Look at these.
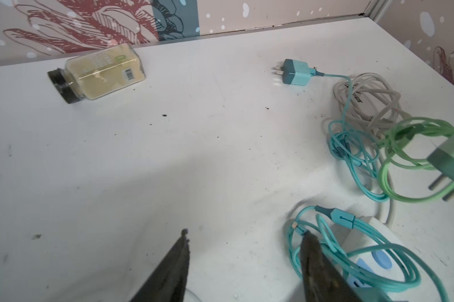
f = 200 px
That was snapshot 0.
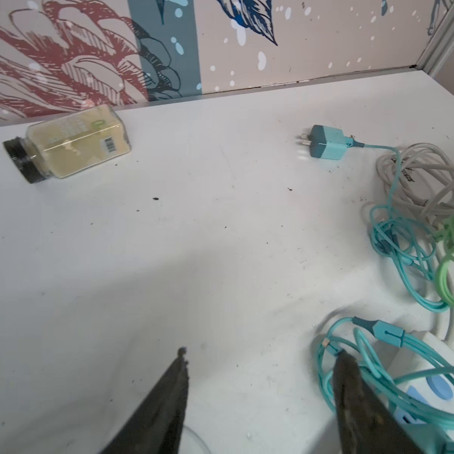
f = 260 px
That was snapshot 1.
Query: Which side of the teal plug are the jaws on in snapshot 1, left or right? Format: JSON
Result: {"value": "left"}
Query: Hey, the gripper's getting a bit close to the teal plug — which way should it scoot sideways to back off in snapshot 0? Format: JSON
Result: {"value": "left"}
